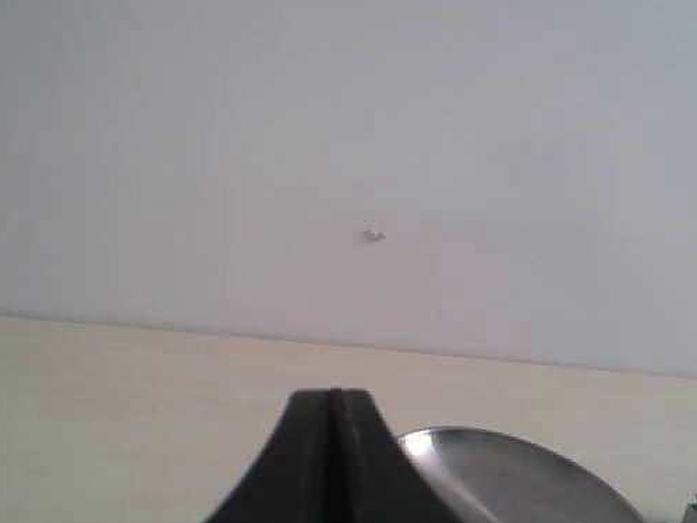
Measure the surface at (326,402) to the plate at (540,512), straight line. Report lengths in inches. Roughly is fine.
Roughly 18 in.

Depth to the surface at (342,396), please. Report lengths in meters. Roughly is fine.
0.11 m from the camera.

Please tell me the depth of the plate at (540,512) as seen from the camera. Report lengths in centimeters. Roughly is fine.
I'd estimate 51 cm.

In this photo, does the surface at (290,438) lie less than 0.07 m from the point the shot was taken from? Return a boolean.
False

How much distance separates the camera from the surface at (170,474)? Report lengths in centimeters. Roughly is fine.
48 cm, roughly.

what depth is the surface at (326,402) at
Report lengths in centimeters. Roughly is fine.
About 11 cm.

